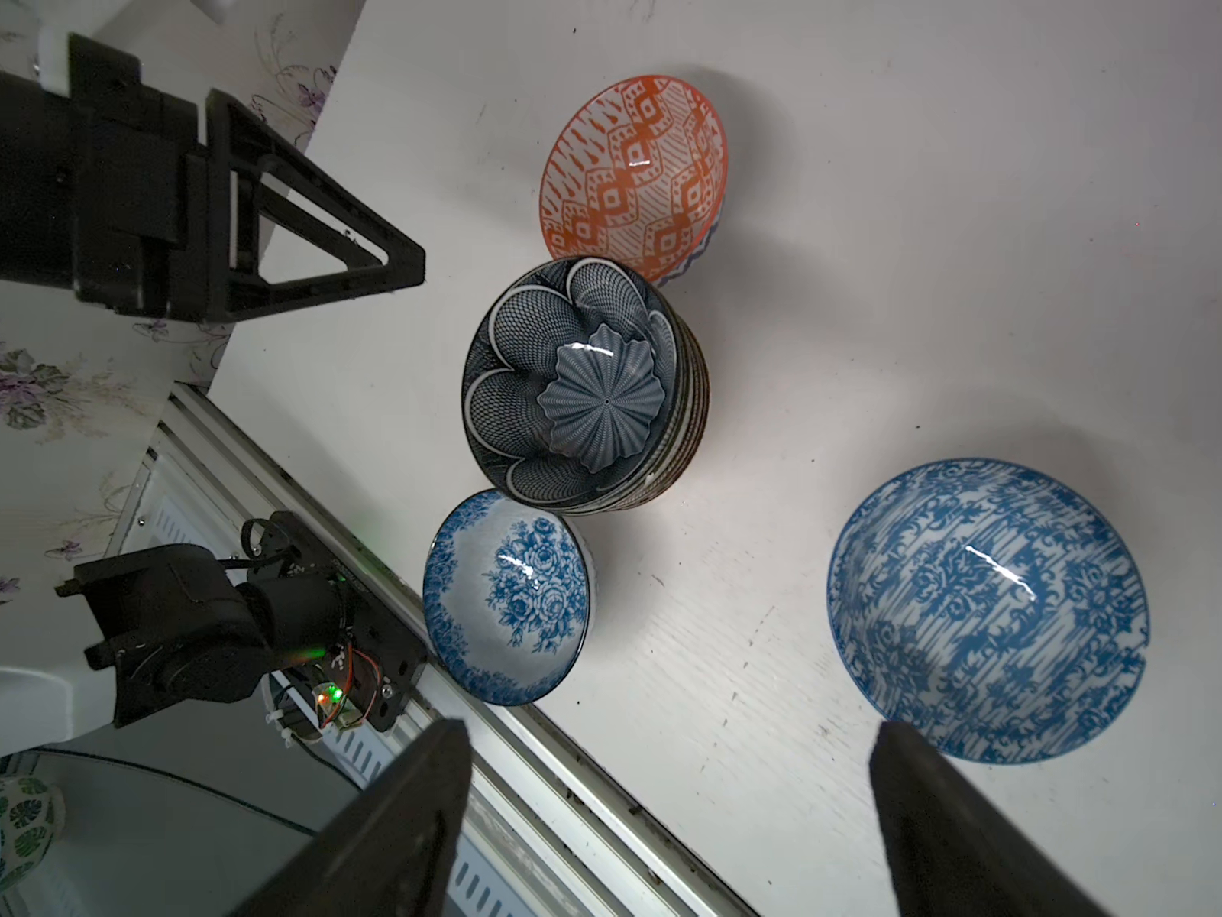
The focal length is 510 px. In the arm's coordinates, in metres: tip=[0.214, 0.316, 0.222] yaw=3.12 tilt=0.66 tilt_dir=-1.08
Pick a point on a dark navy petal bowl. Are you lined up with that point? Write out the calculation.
Dark navy petal bowl: at (579, 390)
Where the gripper would land, going straight down: (792, 588)
Gap right in the image ≈ -0.105 m
Gap up in the image ≈ 0.102 m
Image right, in the arm's axes = (cos(yaw), sin(yaw)) = (cos(3.12), sin(3.12)) = (-1.000, 0.022)
Image up, in the arm's axes = (-sin(yaw), cos(yaw)) = (-0.022, -1.000)
Move = gap right × image right + gap up × image up = -0.105 × (-1.000, 0.022) + 0.102 × (-0.022, -1.000) = (0.103, -0.104) m
Target = tip + move = (0.214, 0.316) + (0.103, -0.104) = (0.317, 0.212) m
Length of the move = √(0.103² + (-0.104)²) = 0.146 m
Lined up (within 0.02 m)? 0.146 ≥ 0.02, so no
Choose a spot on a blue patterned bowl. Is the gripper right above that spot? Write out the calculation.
Blue patterned bowl: at (988, 610)
Where the gripper would land, going straight down: (792, 588)
Gap right in the image ≈ 0.094 m
Gap up in the image ≈ -0.004 m
Image right, in the arm's axes = (cos(yaw), sin(yaw)) = (cos(3.12), sin(3.12)) = (-1.000, 0.022)
Image up, in the arm's axes = (-sin(yaw), cos(yaw)) = (-0.022, -1.000)
Move = gap right × image right + gap up × image up = 0.094 × (-1.000, 0.022) + (-0.004) × (-0.022, -1.000) = (-0.094, 0.006) m
Target = tip + move = (0.214, 0.316) + (-0.094, 0.006) = (0.120, 0.322) m
Length of the move = √((-0.094)² + 0.006²) = 0.094 m
Lined up (within 0.02 m)? 0.094 ≥ 0.02, so no
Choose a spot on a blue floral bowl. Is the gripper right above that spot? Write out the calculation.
Blue floral bowl: at (509, 594)
Where the gripper would land, going straight down: (792, 588)
Gap right in the image ≈ -0.186 m
Gap up in the image ≈ -0.013 m
Image right, in the arm's axes = (cos(yaw), sin(yaw)) = (cos(3.12), sin(3.12)) = (-1.000, 0.022)
Image up, in the arm's axes = (-sin(yaw), cos(yaw)) = (-0.022, -1.000)
Move = gap right × image right + gap up × image up = -0.186 × (-1.000, 0.022) + (-0.013) × (-0.022, -1.000) = (0.186, 0.009) m
Target = tip + move = (0.214, 0.316) + (0.186, 0.009) = (0.400, 0.325) m
Length of the move = √(0.186² + 0.009²) = 0.186 m
Lined up (within 0.02 m)? 0.186 ≥ 0.02, so no
